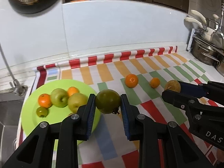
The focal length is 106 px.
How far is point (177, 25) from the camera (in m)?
0.466
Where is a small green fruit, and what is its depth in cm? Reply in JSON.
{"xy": [41, 112], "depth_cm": 20.8}
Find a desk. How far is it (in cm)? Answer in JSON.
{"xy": [143, 103], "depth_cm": 27.0}
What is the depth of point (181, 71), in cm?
38.6
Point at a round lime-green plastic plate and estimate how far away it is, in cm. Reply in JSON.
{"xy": [53, 118], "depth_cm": 21.9}
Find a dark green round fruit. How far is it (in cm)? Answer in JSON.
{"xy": [108, 103], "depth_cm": 10.7}
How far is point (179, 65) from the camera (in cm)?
42.8
